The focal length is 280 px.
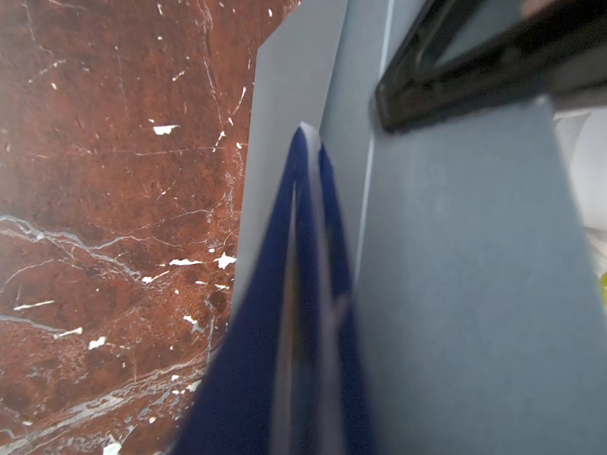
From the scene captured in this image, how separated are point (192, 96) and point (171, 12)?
4.0 centimetres

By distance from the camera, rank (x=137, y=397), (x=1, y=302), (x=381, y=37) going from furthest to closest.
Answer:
(x=137, y=397) → (x=1, y=302) → (x=381, y=37)

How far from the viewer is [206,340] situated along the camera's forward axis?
185 millimetres

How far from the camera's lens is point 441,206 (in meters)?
0.07

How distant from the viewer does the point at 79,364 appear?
0.15 meters

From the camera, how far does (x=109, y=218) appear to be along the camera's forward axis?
143 mm

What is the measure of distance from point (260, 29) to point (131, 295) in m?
0.17

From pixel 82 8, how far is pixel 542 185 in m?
0.19

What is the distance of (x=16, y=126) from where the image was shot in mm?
118

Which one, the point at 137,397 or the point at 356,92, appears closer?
the point at 356,92

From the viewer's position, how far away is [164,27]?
5.65 inches

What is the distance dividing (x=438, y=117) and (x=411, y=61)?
16mm

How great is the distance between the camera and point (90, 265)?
0.14 m

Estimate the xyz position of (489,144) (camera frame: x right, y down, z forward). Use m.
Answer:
(0.039, -0.016, 0.061)

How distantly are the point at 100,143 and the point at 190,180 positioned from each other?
0.05 m

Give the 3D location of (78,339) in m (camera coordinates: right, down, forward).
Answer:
(-0.123, 0.057, 0.144)

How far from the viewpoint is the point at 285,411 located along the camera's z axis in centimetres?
6.4

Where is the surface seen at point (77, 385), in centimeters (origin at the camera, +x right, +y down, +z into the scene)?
(-12.6, 8.2, 14.7)

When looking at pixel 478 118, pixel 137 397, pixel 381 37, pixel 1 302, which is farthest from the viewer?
pixel 137 397

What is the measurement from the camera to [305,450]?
6.2cm

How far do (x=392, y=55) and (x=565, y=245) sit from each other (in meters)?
0.06

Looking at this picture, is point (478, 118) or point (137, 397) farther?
point (137, 397)

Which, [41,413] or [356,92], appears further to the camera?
[41,413]
